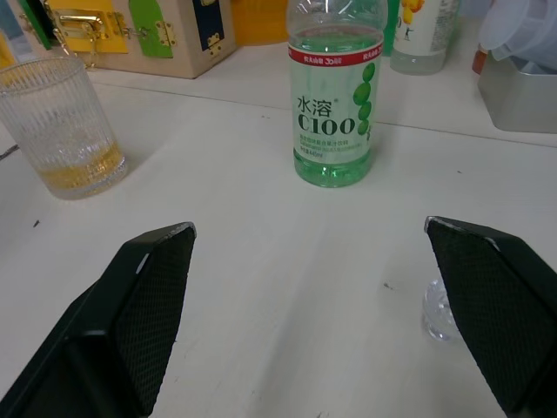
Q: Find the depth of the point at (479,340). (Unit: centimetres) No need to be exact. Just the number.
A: 8
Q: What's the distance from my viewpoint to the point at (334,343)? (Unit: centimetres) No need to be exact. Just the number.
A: 18
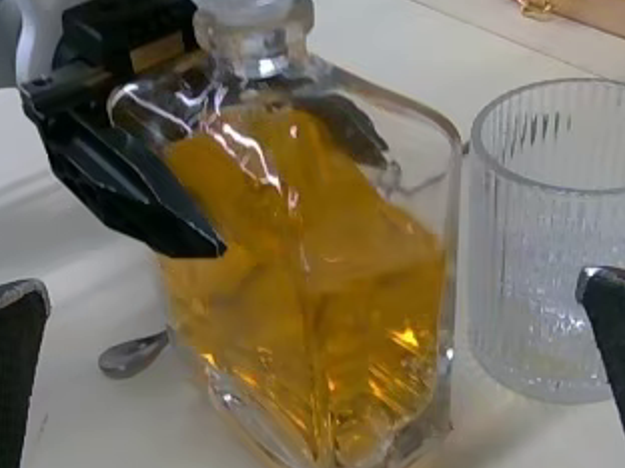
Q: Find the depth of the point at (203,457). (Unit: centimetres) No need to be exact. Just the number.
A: 28
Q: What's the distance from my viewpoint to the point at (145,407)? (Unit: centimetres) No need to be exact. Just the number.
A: 30
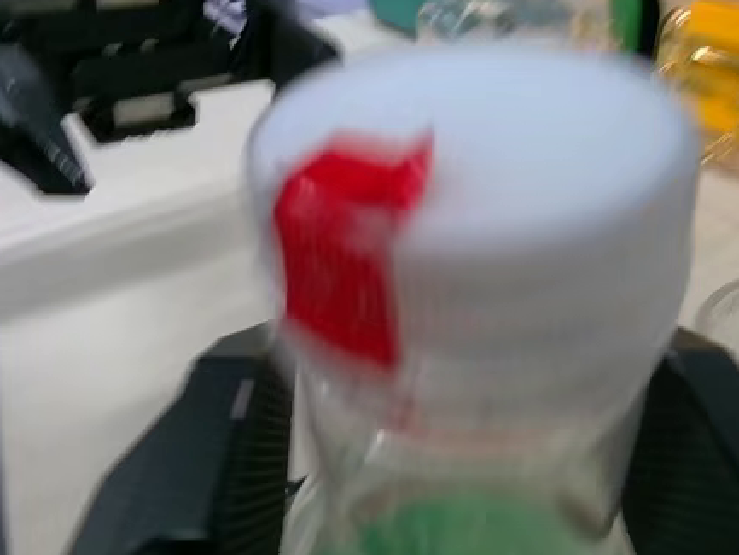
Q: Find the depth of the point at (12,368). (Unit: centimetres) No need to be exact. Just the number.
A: 31
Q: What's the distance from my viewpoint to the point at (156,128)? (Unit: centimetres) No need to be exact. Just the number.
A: 21
